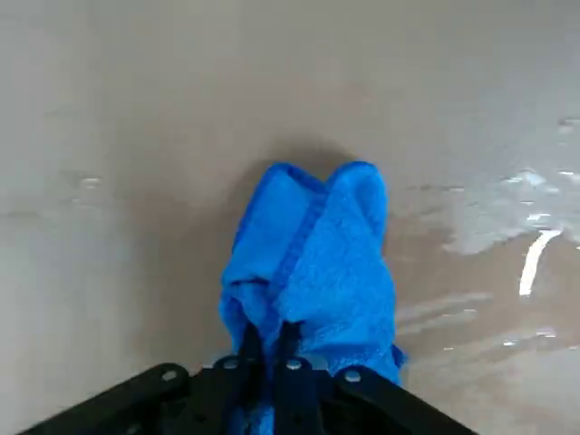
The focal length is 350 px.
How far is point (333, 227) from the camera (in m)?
0.14
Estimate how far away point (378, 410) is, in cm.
8.9
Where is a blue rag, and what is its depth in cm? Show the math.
Pixel: (306, 265)
Edges: (310, 174), (312, 352)
Apparent size = √((312 - 310)² + (352 - 174)²) = 178 px
Actual size ≈ 7.0 cm
Distance = focal length × actual size / apparent size = 350 × 7.0 / 178 = 13.8 cm
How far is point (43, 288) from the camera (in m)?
0.16
